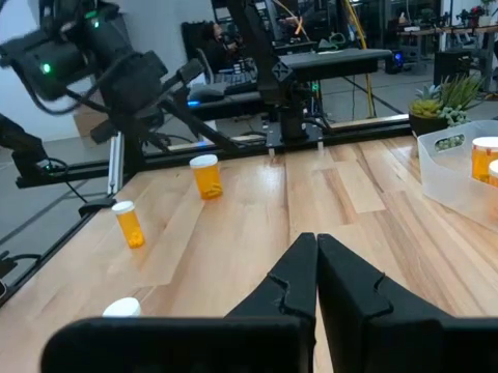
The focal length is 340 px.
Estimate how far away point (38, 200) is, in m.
2.919
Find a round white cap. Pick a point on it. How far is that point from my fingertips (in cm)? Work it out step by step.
Where the fingertips would meet: pixel (319, 245), depth ≈ 10.9 cm
Round white cap: pixel (121, 305), depth ≈ 26.4 cm
Forward = object depth - fingertip depth = 26.4 - 10.9 = 15.5 cm
Right of the fingertips ≈ -14.0 cm
Down from the fingertips ≈ 7.4 cm
Distance = sqrt(forward^2 + right^2 + down^2) = sqrt(15.5^2 + (-14.0)^2 + 7.4^2) = 22.2 cm
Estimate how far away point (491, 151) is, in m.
0.423
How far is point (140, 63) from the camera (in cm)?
42.6
